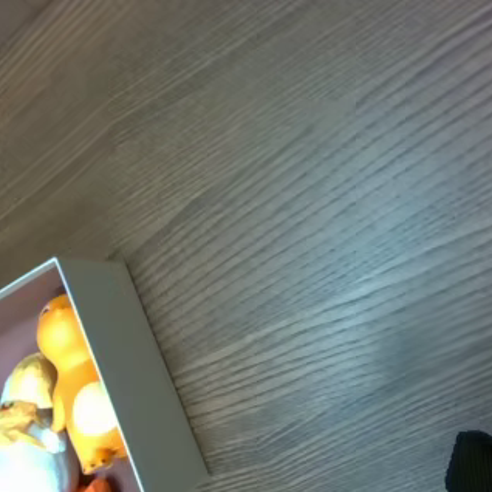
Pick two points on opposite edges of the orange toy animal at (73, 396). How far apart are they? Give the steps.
True size ≈ 12.5 cm
Opposite edges: (41, 314), (101, 467)
Size in pixels = √((101 - 41)² + (467 - 314)²) = 164 px
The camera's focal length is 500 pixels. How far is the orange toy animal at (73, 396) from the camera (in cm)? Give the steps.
Depth = focal length · true size / size in pixels = 500 · 12.5 / 164 = 38.1 cm
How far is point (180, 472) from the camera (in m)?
0.371
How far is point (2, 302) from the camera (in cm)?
40.5
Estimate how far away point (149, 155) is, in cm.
43.7
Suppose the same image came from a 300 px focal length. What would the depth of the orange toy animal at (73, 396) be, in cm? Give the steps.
Depth = focal length · true size / size in pixels = 300 · 12.5 / 164 = 22.9 cm
